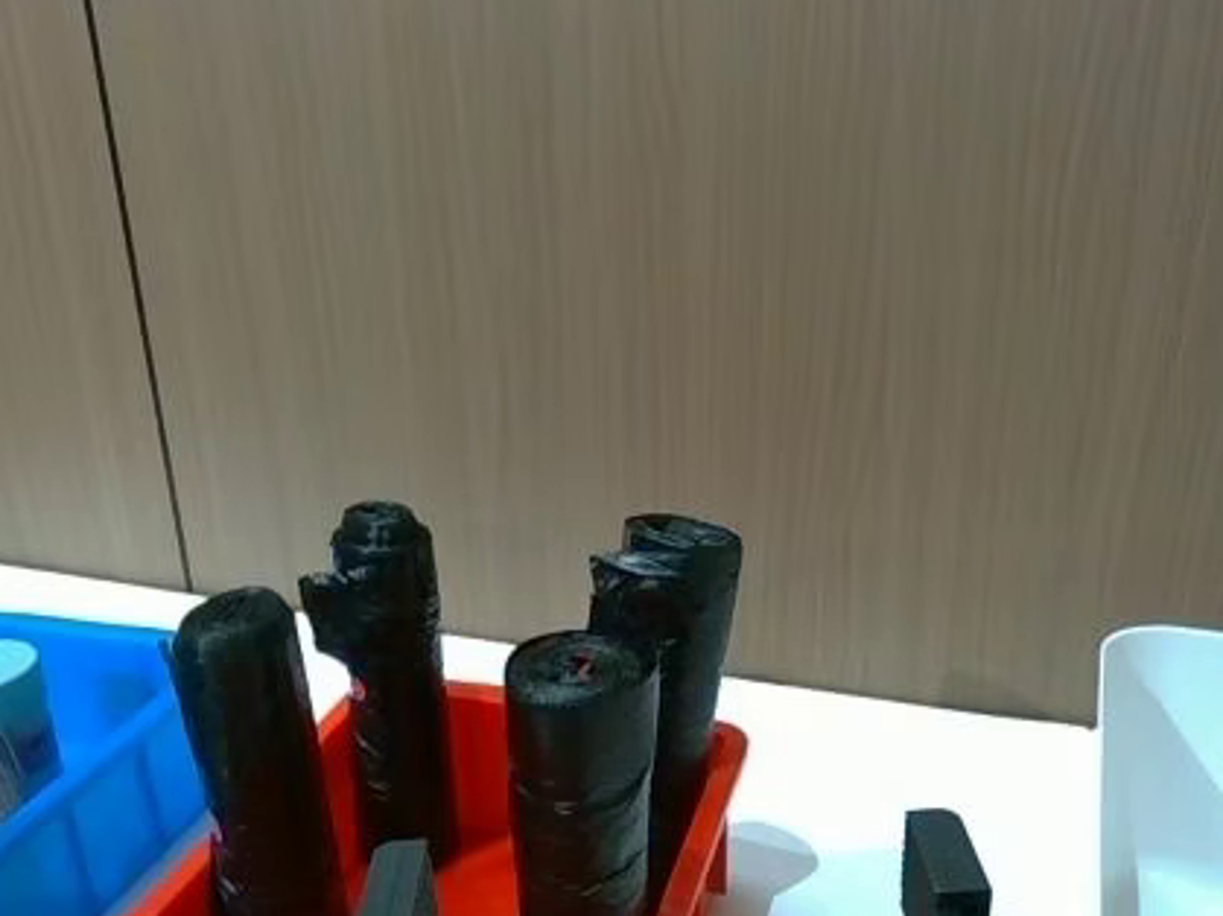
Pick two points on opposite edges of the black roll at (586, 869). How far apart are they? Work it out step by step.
True span ≈ 4.0 cm
Edges: (518, 869), (646, 869)
Apparent span = 646 - 518 = 128 px
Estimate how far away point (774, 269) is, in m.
0.573
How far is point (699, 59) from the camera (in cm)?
54.9
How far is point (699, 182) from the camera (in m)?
0.570
